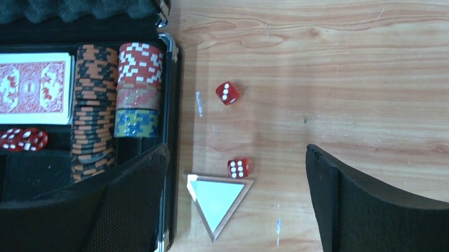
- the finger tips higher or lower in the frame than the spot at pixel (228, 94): lower
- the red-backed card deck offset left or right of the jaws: 20.9cm to the left
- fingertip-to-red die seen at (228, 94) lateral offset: 1.3cm to the left
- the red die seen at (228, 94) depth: 24.3cm
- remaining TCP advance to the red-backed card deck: 11.6cm
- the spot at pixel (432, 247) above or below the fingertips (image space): below
